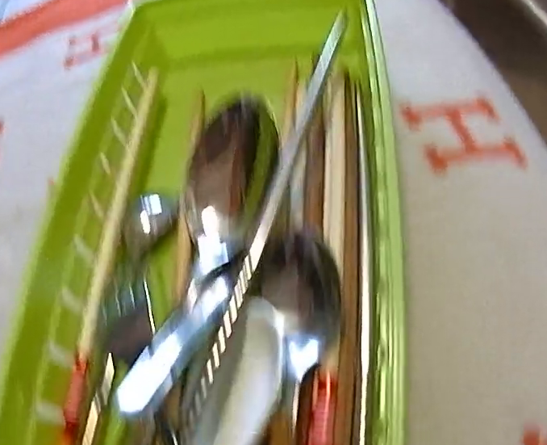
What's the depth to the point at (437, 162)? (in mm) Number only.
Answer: 205
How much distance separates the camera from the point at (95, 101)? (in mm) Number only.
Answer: 196
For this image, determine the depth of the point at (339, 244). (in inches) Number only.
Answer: 7.0
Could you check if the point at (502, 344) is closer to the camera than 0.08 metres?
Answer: Nope
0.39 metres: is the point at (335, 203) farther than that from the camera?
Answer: Nope
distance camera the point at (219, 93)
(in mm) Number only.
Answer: 250
